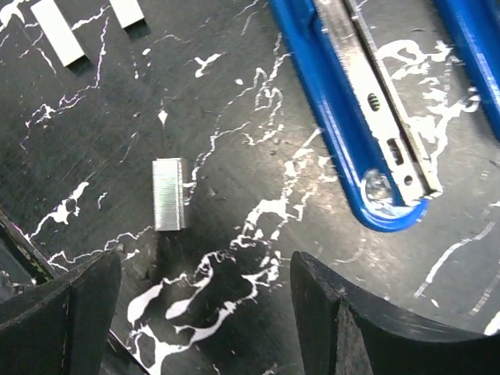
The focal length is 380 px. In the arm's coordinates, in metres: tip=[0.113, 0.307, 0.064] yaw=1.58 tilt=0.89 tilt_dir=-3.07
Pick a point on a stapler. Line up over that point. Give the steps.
Stapler: at (386, 171)
Where the gripper would land: (213, 250)
Offset right in the image ≈ 0.079 m
Offset up in the image ≈ 0.037 m
Image right, in the arm's axes = (cos(yaw), sin(yaw)) = (cos(1.58), sin(1.58)) = (-0.009, 1.000)
Image up, in the arm's axes = (-sin(yaw), cos(yaw)) = (-1.000, -0.009)
Move = offset right × image right + offset up × image up = 0.079 × (-0.009, 1.000) + 0.037 × (-1.000, -0.009) = (-0.038, 0.079) m
New position = tip + move = (0.113, 0.307) + (-0.038, 0.079) = (0.075, 0.386) m
Distance to move = √((-0.038)² + 0.079²) = 0.088 m
Lined up to begin with (within 0.02 m)? 0.088 ≥ 0.02, so no
